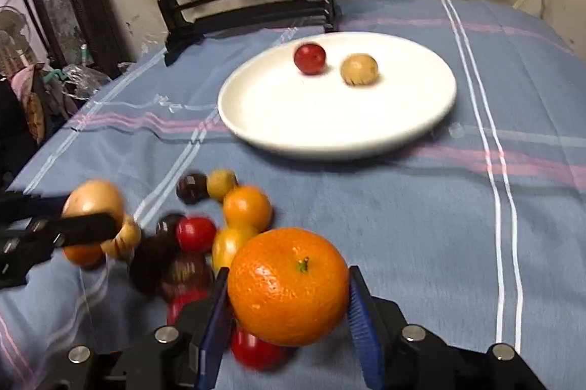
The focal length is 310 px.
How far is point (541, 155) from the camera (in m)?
0.209
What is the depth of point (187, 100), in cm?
41.4
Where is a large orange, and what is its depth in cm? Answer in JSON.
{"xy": [288, 277], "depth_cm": 10.1}
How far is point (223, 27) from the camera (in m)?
0.561
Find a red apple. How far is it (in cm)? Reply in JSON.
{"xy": [308, 57], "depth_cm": 35.0}
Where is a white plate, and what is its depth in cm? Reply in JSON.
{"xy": [280, 109], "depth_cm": 33.4}
